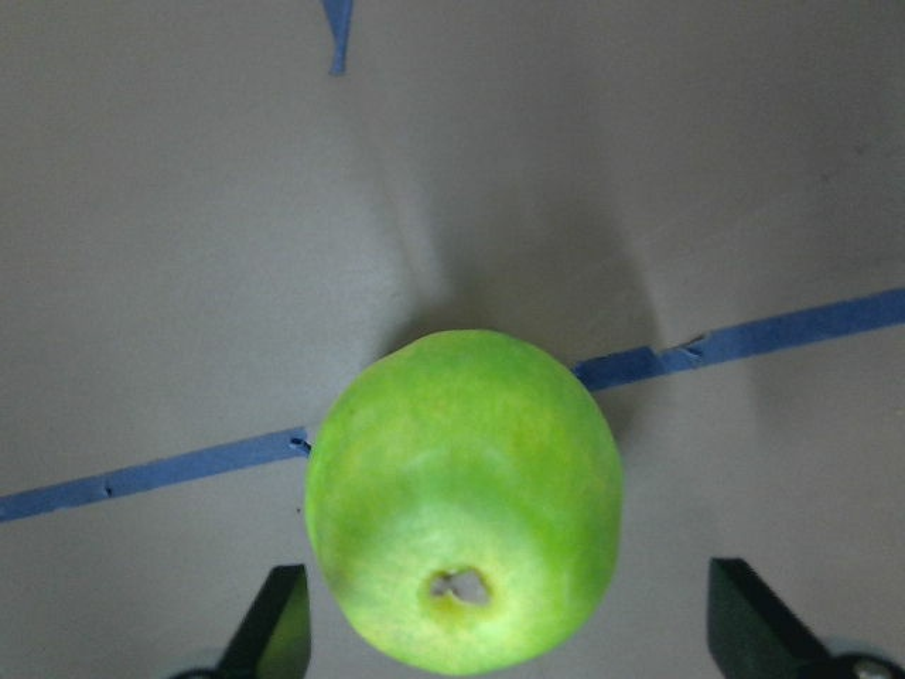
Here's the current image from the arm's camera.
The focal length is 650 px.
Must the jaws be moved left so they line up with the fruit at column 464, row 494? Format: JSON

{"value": true}

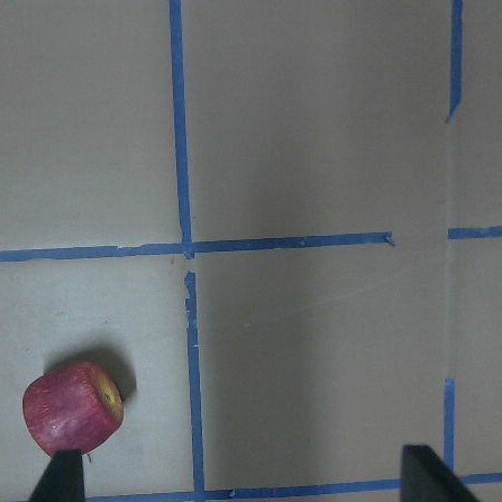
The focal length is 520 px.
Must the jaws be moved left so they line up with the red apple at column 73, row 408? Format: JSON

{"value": true}

